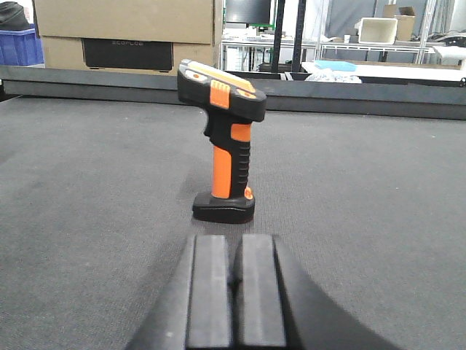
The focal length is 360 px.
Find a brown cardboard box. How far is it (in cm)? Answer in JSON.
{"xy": [175, 21], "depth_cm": 97.2}
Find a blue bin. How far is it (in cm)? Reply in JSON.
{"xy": [20, 47], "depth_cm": 167.2}
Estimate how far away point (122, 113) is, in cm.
91.0
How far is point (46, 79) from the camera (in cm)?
102.1
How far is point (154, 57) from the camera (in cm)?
101.4
